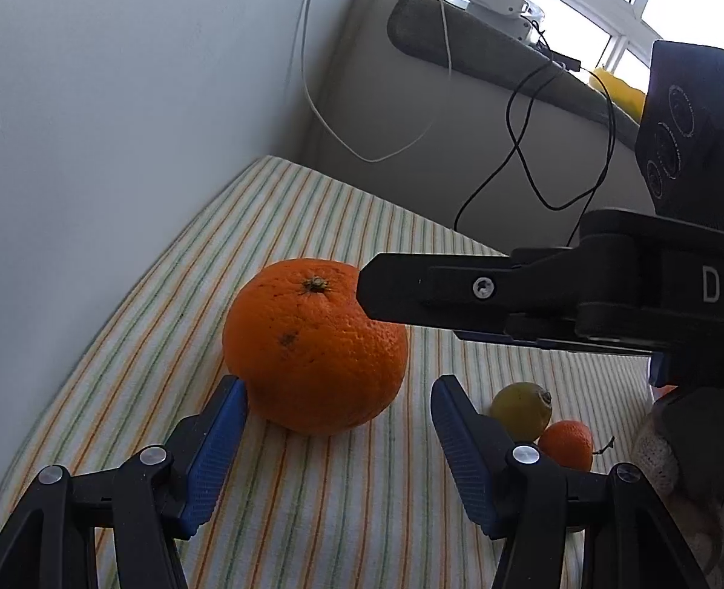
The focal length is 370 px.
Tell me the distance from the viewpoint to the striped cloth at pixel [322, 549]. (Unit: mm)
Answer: approx. 112 millimetres
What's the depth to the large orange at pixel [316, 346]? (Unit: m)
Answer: approx. 0.121 metres
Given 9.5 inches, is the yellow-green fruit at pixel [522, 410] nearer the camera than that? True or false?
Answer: true
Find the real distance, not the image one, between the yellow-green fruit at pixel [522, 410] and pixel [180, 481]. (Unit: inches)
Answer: approx. 6.4 inches
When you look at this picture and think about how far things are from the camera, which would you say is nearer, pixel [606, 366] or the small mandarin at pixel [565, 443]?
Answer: the small mandarin at pixel [565, 443]
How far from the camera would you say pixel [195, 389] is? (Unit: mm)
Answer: approx. 139 millimetres
